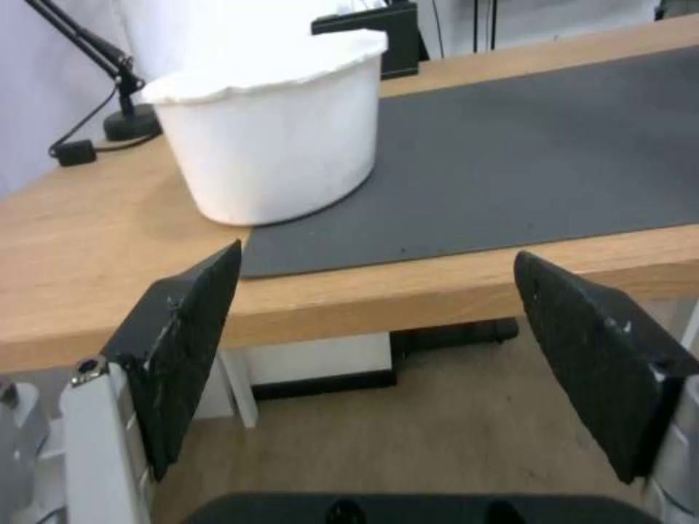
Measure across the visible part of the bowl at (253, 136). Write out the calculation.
Real size ≈ 18.4 cm
Endpoints: (174, 154), (377, 110)
Apparent size = √((377 − 174)² + (154 − 110)²) = 208 px
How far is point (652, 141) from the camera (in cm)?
32.3
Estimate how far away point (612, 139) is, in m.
0.339
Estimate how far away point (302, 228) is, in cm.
30.4
